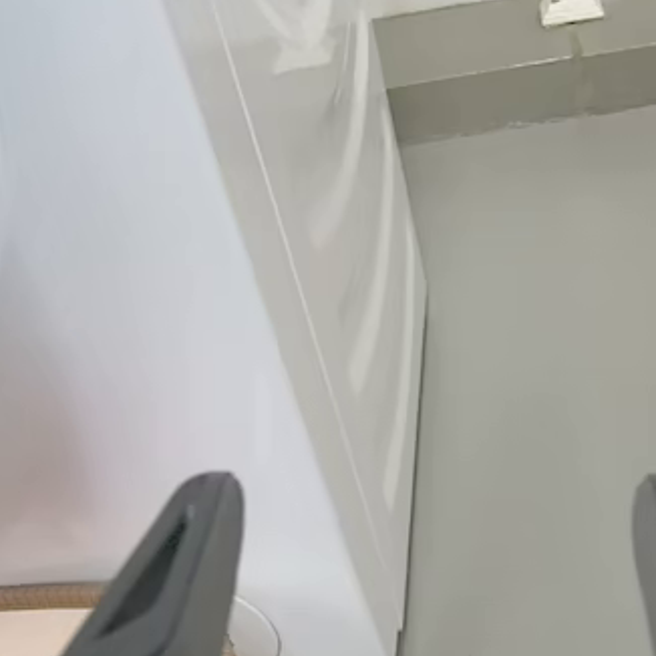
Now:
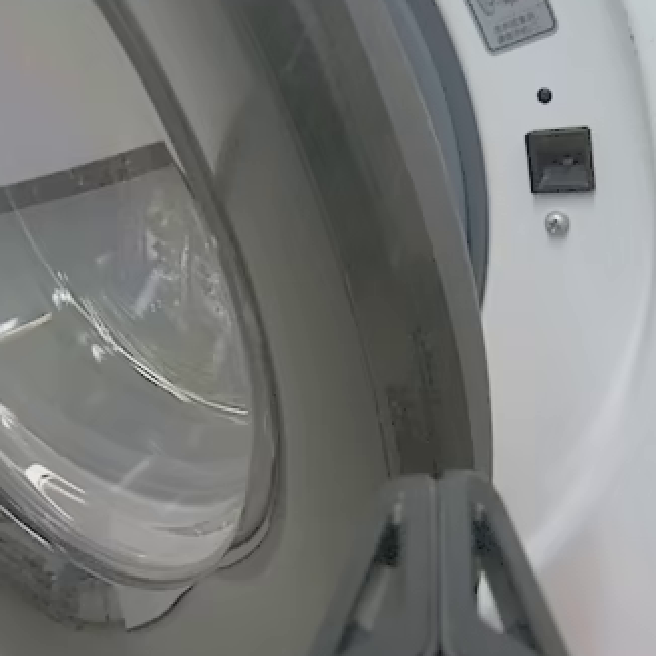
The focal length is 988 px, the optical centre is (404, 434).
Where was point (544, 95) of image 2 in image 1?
out of view
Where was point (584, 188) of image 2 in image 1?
out of view
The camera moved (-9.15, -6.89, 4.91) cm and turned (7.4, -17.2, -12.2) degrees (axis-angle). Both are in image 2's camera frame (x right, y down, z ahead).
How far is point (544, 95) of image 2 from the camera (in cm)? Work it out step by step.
Match in image 1: out of view, so can't triangulate
Depth by eye ~ 32.1 cm
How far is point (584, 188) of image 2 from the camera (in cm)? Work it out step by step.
Match in image 1: out of view, so can't triangulate
Depth by eye ~ 33.0 cm
